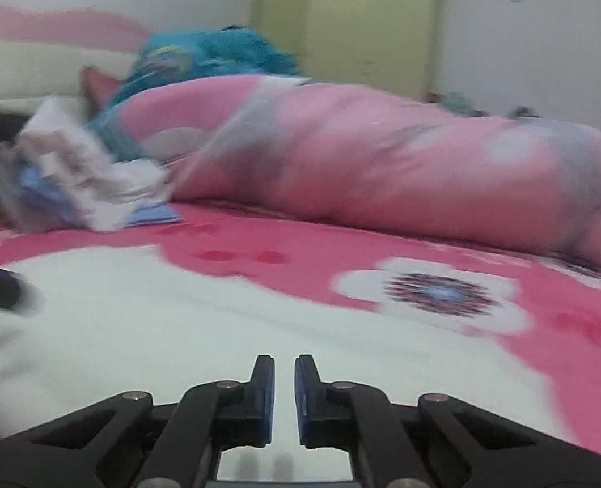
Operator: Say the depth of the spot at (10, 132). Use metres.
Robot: About 0.554 m.
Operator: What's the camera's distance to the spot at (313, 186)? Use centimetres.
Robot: About 72.0 cm.
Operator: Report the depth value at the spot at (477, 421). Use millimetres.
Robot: About 76 mm.
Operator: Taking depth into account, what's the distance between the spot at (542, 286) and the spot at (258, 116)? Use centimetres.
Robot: About 55.1 cm.
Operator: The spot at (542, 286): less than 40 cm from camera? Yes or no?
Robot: No.
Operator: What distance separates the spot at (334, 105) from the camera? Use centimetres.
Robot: About 74.9 cm.
